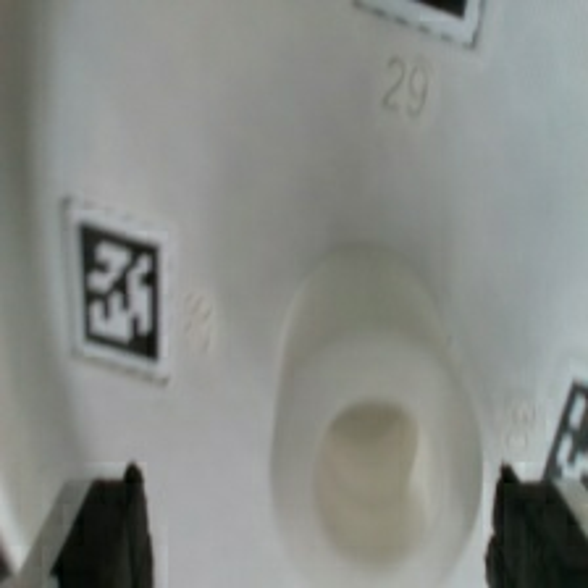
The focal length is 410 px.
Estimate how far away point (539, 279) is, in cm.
9.9
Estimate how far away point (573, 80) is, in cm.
8.7
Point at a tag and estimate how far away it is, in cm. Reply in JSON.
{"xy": [122, 290], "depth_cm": 10.8}
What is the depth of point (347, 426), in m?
0.108
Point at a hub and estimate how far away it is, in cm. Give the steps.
Pixel: (368, 395)
Edges: (276, 417), (473, 417)
Apparent span = 473 - 276 = 197 px
Actual span ≈ 3.9 cm
Distance from the camera = focal length * actual span / apparent span = 410 * 3.9 / 197 = 8.1 cm
